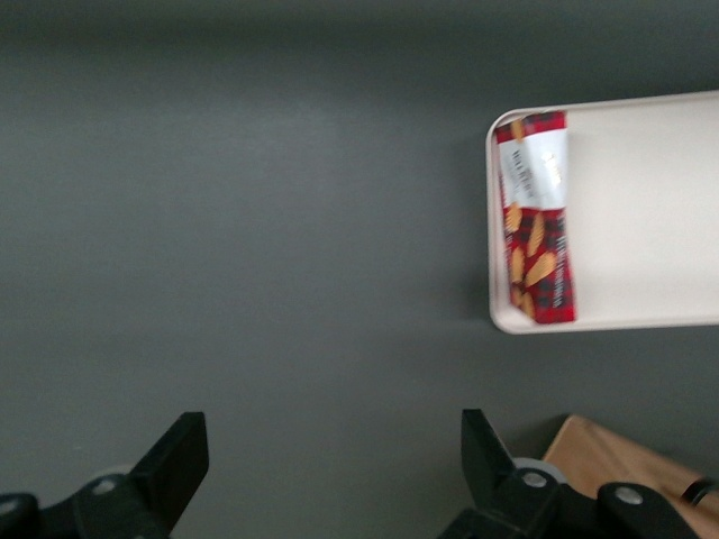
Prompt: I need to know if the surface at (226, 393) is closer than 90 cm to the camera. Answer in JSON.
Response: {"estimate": true}

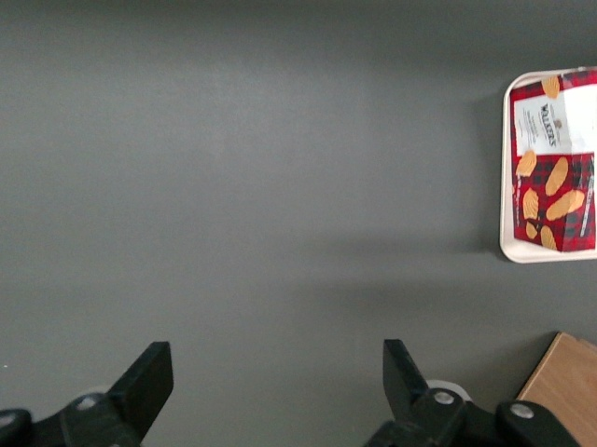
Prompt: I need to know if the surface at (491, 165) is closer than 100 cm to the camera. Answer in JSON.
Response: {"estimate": true}

